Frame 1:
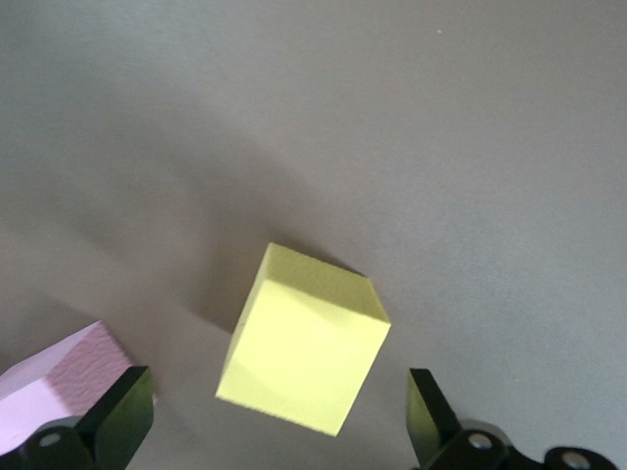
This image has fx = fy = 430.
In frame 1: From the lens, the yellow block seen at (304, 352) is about 193 millimeters away.
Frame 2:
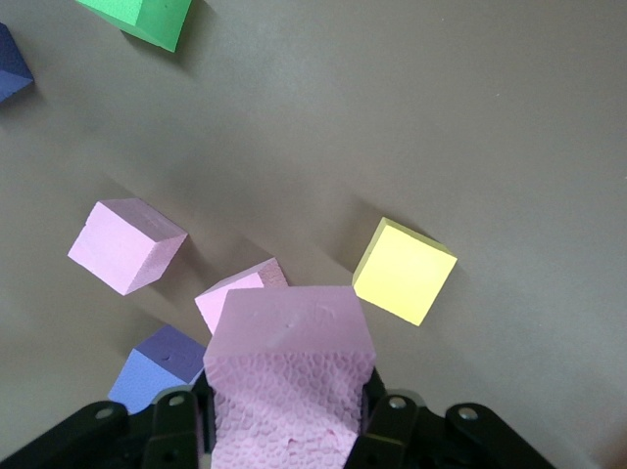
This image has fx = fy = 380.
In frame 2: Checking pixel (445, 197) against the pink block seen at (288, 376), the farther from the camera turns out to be pixel (445, 197).
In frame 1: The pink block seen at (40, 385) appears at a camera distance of 193 millimeters.
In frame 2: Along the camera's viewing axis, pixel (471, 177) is 335 millimeters out.
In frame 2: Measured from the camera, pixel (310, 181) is 355 millimeters away.
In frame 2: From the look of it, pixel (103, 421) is 102 millimeters from the camera.
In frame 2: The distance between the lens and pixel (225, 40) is 346 millimeters.
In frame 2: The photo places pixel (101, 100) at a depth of 371 millimeters.
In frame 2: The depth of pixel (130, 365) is 341 millimeters.
